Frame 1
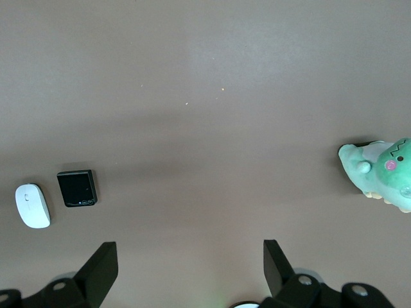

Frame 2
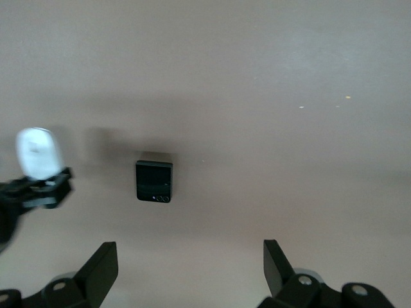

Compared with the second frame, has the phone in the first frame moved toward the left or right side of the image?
left

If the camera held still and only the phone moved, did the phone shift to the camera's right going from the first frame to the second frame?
yes

